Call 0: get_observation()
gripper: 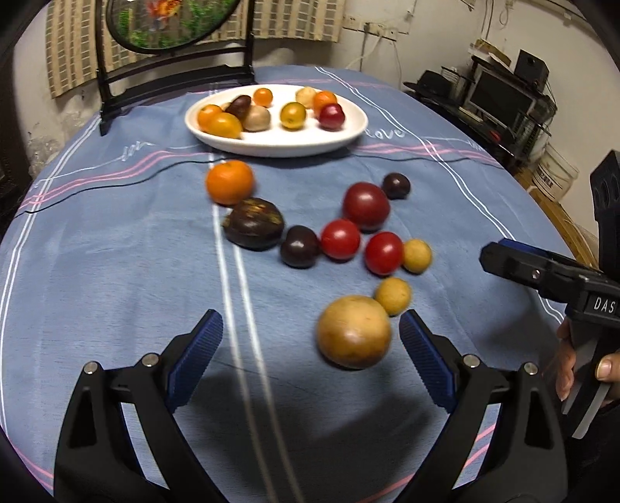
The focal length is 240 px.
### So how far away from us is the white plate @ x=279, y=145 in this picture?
21.4 cm

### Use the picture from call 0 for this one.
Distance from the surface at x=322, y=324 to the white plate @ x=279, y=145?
16.9 cm

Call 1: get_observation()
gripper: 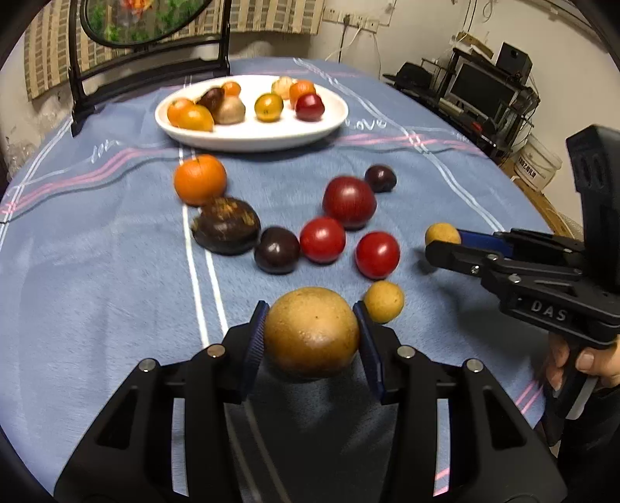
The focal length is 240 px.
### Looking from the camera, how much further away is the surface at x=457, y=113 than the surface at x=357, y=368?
74.0 cm

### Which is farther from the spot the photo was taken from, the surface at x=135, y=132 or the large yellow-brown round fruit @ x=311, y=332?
the surface at x=135, y=132

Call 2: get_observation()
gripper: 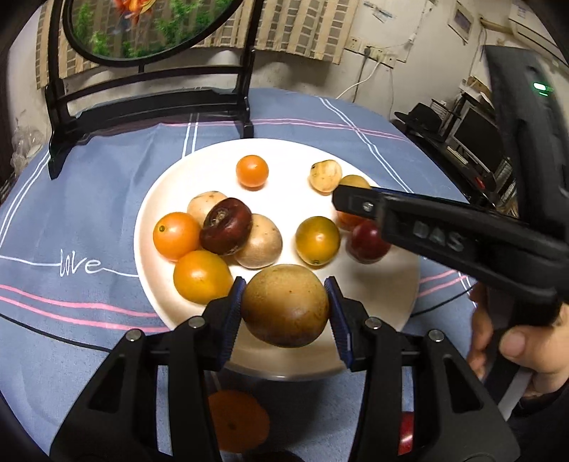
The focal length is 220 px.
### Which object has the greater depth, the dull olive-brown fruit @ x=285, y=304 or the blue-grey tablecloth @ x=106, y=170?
the blue-grey tablecloth

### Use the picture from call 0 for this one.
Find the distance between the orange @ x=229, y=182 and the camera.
18.8 cm

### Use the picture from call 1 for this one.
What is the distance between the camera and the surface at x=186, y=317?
12.4 cm

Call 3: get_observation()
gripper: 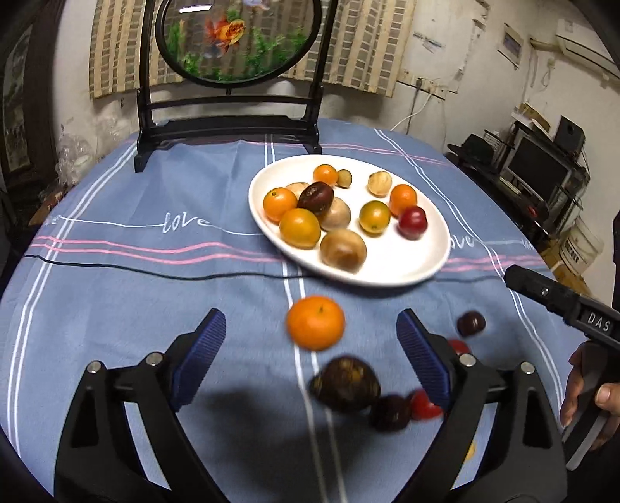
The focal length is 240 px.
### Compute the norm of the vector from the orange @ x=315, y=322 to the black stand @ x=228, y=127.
40.5 cm

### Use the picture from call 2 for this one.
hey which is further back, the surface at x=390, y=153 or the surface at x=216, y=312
the surface at x=390, y=153

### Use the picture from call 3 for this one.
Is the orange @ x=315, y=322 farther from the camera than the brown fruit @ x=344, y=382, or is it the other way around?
the orange

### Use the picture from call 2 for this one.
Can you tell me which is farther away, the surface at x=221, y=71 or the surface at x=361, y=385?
the surface at x=221, y=71

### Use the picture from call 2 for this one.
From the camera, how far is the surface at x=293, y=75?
84.3 cm

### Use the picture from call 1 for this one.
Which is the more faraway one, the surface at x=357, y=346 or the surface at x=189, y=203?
the surface at x=189, y=203

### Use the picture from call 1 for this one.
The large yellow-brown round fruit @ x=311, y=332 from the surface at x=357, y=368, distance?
5.2 cm

